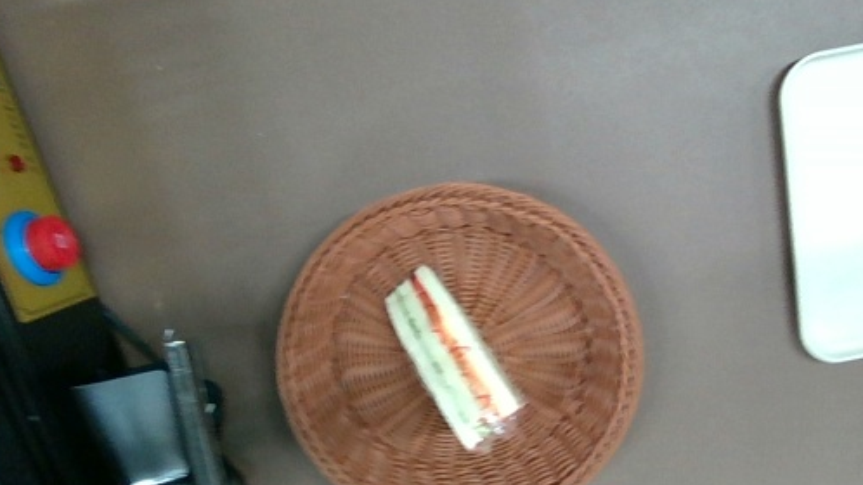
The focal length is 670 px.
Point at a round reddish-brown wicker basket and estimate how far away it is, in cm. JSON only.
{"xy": [338, 423], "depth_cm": 57.7}
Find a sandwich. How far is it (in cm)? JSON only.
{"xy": [451, 357], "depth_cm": 49.6}
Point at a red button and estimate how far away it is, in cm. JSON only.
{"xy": [58, 243], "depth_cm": 49.9}
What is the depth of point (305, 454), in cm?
61.2
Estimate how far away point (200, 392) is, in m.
0.525
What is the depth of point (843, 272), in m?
0.582
